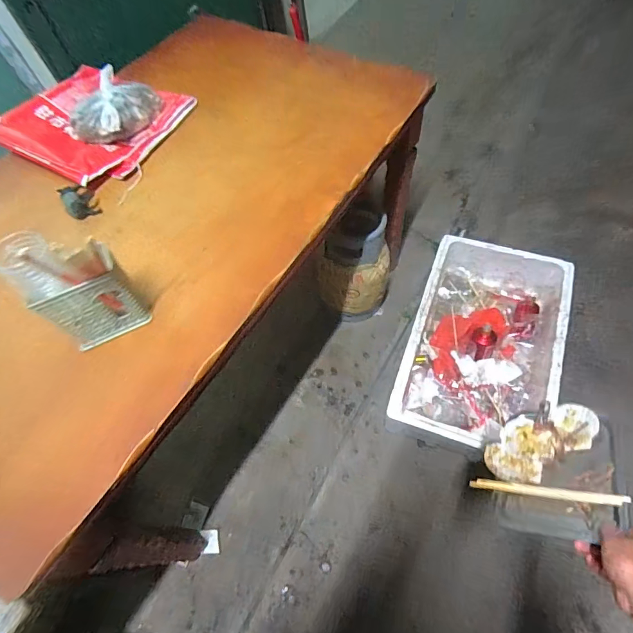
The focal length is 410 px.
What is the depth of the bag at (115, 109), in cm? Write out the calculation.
Endpoints: (136, 82), (92, 143)
True span ≈ 17.7 cm
Apparent span = √((136 − 92)² + (143 − 82)²) = 75 px
Depth = focal length × true span / apparent span = 410 × 17.7 / 75 = 96.8 cm
